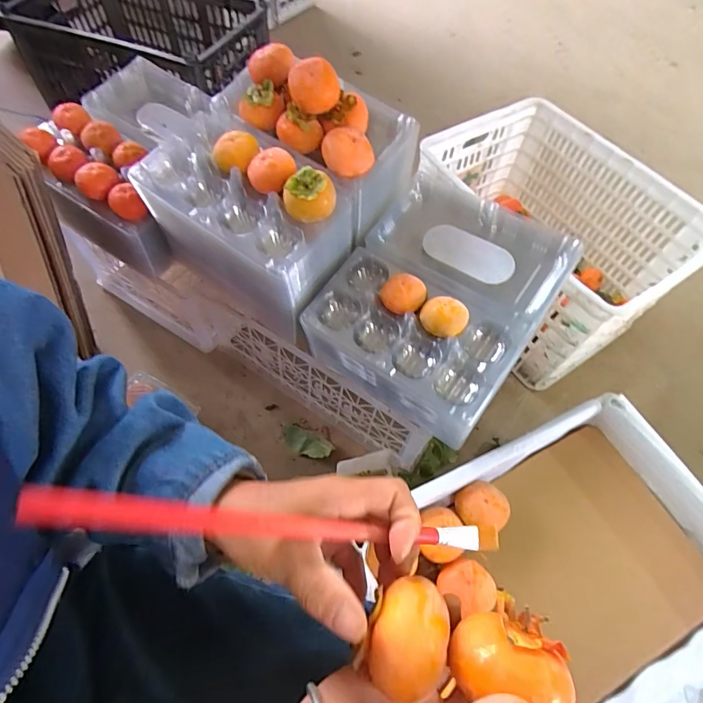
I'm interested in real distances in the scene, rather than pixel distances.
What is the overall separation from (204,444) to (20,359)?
0.119 m

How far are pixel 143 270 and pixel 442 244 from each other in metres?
0.472

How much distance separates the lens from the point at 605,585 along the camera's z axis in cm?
50.6

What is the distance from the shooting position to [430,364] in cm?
54.1

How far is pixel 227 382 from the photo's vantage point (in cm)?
83.6

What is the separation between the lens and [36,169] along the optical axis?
553mm

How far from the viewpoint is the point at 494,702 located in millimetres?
199

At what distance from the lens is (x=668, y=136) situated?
1.358 meters

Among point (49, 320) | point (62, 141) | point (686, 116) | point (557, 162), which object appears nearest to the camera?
point (49, 320)

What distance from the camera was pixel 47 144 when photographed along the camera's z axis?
63.8 cm

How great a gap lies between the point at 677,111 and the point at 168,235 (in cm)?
162.0

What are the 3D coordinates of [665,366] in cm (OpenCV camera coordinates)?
(63.9, 3.0, 87.1)

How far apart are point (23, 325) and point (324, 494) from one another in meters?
0.207

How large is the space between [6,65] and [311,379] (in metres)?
1.386

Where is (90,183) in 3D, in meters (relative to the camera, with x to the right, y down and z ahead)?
(-0.371, -0.238, 0.610)

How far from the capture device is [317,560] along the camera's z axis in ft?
0.755

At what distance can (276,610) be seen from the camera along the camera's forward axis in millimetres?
331

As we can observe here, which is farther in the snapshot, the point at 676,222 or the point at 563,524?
the point at 676,222

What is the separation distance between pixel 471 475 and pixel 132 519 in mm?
415

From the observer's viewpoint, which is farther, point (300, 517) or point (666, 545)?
point (666, 545)

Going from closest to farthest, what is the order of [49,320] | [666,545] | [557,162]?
1. [49,320]
2. [666,545]
3. [557,162]

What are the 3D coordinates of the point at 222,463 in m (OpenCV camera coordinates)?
(-0.082, 0.072, 0.274)

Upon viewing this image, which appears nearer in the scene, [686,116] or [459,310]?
[459,310]
